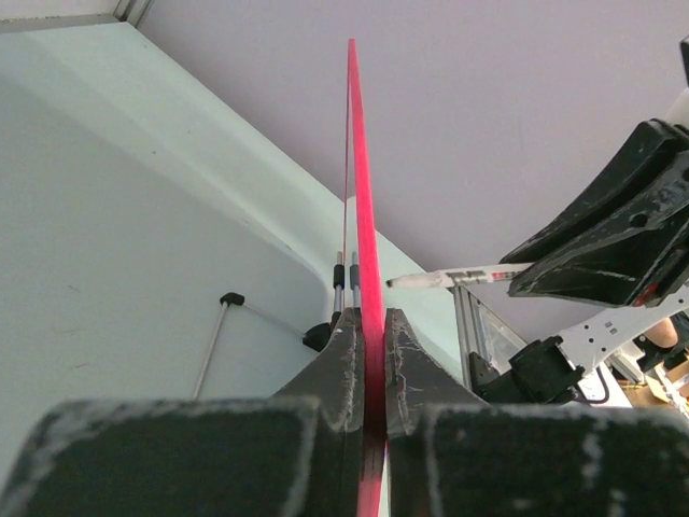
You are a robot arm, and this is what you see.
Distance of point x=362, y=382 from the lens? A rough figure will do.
9 centimetres.

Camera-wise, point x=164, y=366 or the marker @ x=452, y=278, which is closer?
The marker @ x=452, y=278.

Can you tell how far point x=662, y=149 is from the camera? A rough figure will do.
24 centimetres.

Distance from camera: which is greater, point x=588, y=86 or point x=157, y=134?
Point x=588, y=86.

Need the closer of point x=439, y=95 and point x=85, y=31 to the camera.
Point x=85, y=31.

